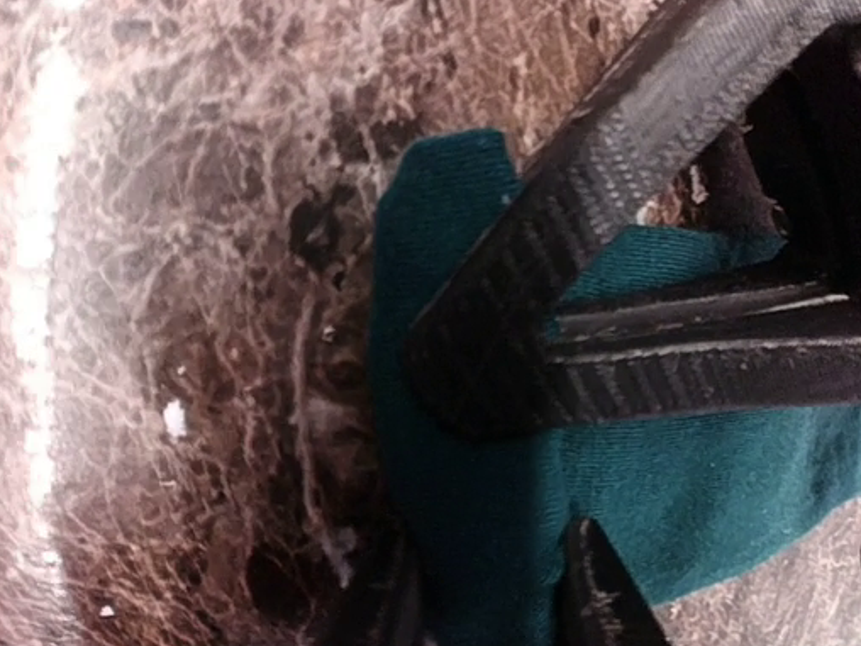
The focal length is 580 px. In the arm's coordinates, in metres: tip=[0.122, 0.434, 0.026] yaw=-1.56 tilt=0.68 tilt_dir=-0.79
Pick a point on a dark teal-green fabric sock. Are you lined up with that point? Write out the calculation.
Dark teal-green fabric sock: at (704, 495)
Going straight down, the gripper lands at: (489, 547)
Error right in the picture ≈ 0.057 m
Error up in the picture ≈ -0.009 m (measured in the arm's xy plane; from this camera angle, the point appears above the landing spot)
Picture right, in the arm's axes = (cos(yaw), sin(yaw)) = (cos(-1.56), sin(-1.56)) = (0.011, -1.000)
Picture up, in the arm's axes = (-sin(yaw), cos(yaw)) = (1.000, 0.011)
Move = error right · picture right + error up · picture up = 0.057 · (0.011, -1.000) + (-0.009) · (1.000, 0.011) = (-0.008, -0.057) m
Goal = tip + move = (0.122, 0.434) + (-0.008, -0.057) = (0.114, 0.377) m
Distance to move = √((-0.008)² + (-0.057)²) = 0.058 m
Lined up (within 0.02 m)? 0.058 ≥ 0.02, so no
